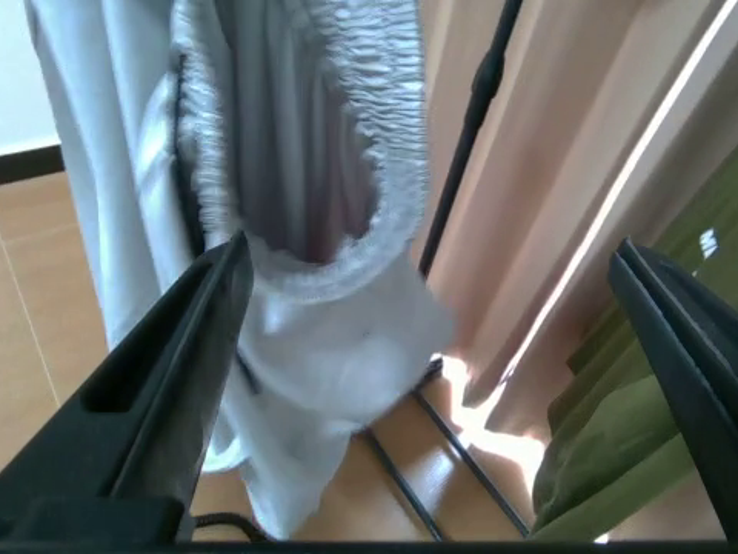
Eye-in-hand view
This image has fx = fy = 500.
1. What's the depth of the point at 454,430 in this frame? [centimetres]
111.3 cm
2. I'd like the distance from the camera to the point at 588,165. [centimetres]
67.5 cm
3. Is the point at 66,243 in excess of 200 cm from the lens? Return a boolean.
false
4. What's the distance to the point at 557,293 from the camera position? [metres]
0.816 m
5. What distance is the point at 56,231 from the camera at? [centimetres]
139.3 cm
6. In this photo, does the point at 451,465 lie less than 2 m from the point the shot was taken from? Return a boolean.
true
